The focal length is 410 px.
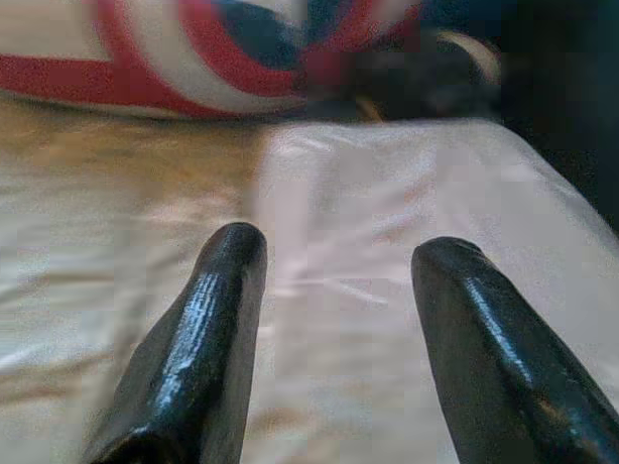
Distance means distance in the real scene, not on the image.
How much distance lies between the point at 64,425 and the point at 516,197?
0.46 m

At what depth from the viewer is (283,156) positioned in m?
0.48

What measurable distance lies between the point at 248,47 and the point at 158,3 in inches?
4.75

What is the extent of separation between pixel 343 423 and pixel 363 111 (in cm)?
55.3

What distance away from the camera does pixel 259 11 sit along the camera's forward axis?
54.0cm

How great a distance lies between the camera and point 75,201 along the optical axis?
496mm

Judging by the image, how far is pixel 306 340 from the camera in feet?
0.96

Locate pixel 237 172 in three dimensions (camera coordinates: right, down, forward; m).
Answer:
(-0.100, -0.082, 0.573)

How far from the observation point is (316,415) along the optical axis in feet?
0.82

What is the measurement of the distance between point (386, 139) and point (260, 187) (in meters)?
0.17

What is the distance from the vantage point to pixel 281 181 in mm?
448

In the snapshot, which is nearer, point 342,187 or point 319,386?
point 319,386

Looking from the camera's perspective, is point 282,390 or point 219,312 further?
point 282,390

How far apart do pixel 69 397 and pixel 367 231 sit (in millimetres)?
286

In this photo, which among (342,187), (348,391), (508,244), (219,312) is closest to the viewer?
(219,312)

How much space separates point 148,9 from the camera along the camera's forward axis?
1.677 feet

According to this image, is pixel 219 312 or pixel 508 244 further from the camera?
pixel 508 244

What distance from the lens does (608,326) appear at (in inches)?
11.97

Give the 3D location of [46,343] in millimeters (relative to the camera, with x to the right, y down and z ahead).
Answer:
(-230, 98, 360)

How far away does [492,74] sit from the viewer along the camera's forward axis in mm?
621

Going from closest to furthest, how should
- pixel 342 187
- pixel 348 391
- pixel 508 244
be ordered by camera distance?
pixel 348 391, pixel 508 244, pixel 342 187

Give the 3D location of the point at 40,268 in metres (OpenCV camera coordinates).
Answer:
(-0.273, 0.038, 0.418)

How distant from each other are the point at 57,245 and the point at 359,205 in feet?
1.07
